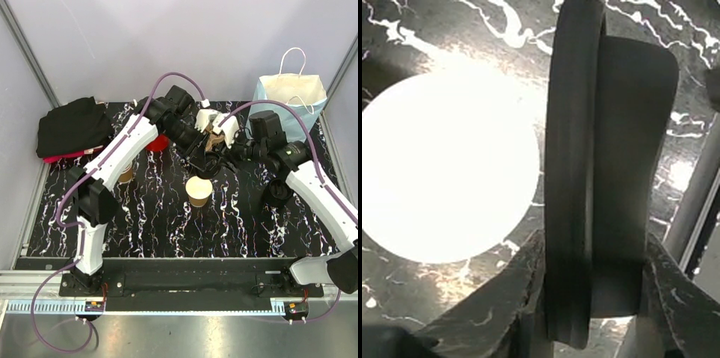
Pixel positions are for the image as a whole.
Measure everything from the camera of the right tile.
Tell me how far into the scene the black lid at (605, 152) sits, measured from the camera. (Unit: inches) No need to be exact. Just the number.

4

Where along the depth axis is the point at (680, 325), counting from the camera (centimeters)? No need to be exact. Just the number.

8

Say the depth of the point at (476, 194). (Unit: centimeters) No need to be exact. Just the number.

26

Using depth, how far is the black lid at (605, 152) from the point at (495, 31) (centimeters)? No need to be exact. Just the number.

26

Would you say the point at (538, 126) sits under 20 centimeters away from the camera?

Nope

